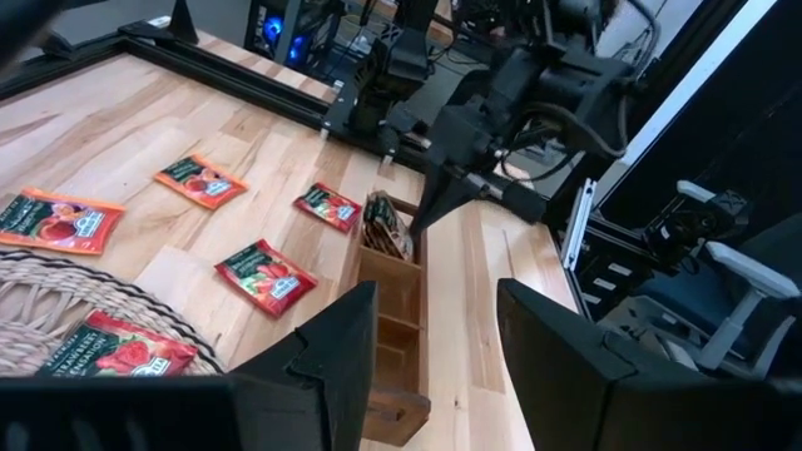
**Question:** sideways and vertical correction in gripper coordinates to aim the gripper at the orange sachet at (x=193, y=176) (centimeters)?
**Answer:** 24.3 left / 4.1 down

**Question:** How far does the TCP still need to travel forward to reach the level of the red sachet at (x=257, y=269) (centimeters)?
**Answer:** 25.3

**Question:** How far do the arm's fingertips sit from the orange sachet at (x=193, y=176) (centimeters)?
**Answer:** 42.2

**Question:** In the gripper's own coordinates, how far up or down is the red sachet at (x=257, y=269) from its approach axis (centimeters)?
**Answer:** 11.3 down

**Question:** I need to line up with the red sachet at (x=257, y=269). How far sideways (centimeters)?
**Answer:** 15.0 left

